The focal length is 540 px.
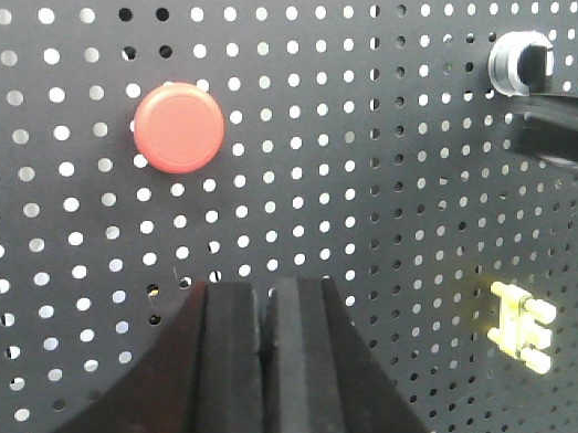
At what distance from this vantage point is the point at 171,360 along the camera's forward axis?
82 millimetres

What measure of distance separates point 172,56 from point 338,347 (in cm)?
18.5

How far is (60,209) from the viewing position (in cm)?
23.6

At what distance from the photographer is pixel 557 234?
1.270 ft

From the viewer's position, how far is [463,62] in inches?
12.26

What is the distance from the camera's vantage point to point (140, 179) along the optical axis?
24.7 centimetres

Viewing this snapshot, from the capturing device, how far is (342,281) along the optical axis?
313mm

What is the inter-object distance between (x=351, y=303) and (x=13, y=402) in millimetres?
180

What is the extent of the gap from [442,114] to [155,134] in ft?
0.56

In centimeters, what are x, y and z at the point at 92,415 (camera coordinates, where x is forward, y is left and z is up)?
(6.8, 2.4, -2.5)

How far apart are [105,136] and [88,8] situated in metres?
0.05

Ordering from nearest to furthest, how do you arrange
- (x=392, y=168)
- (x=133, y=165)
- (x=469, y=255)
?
(x=133, y=165)
(x=392, y=168)
(x=469, y=255)

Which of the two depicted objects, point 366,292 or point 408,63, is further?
point 366,292

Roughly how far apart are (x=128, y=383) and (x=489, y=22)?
0.997 feet

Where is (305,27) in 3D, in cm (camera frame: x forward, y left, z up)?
(26.2, -0.8, 9.3)

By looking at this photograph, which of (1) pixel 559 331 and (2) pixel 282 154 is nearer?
(2) pixel 282 154

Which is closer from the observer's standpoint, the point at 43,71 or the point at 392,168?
the point at 43,71

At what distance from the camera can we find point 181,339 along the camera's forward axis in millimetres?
88

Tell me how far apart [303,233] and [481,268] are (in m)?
0.14

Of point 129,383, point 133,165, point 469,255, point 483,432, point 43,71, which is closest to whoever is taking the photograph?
point 129,383

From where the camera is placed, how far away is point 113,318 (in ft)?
0.85

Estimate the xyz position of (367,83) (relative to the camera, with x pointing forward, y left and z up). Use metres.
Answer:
(0.286, -0.041, 0.070)

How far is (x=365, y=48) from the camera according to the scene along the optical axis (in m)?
0.28
